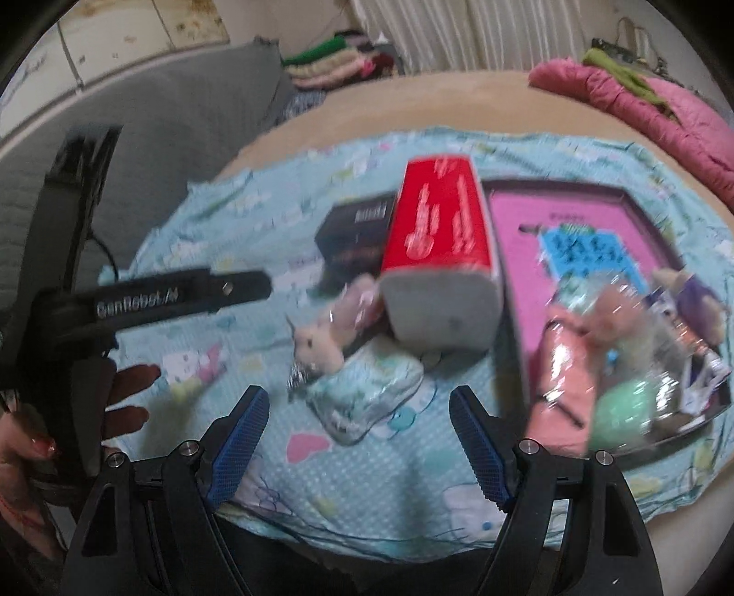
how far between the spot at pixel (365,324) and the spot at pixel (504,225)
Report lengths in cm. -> 19.0
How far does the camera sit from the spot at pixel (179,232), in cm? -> 48.0
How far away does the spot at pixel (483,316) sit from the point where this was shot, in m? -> 0.176
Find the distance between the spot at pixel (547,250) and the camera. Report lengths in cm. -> 23.6
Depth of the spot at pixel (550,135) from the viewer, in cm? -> 39.9
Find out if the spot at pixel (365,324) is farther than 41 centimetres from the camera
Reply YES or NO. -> NO
